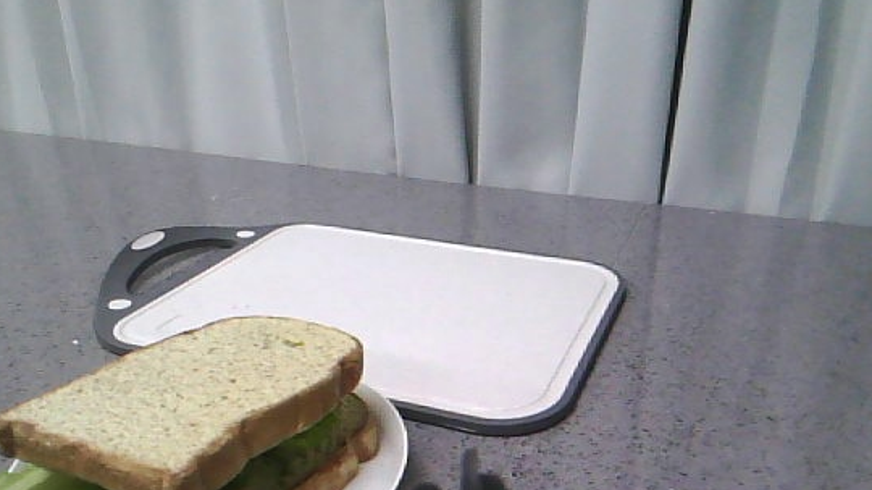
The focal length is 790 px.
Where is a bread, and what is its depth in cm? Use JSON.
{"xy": [165, 447], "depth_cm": 30.2}
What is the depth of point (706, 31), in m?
0.69
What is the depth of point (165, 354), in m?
0.39
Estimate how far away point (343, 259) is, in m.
0.64
